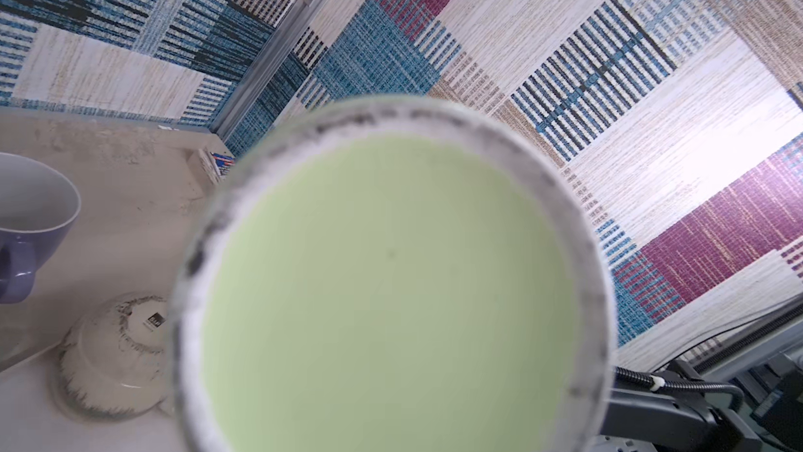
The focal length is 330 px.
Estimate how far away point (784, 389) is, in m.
0.625
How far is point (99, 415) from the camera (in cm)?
26.9
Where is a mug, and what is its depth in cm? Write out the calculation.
Location: (15, 202)
Edges: (14, 154), (14, 302)
Span in the image = 302 - 154 = 148 px
True span ≈ 13.3 cm
Depth = focal length × true span / span in the image = 330 × 13.3 / 148 = 29.7 cm
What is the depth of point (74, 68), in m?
0.470
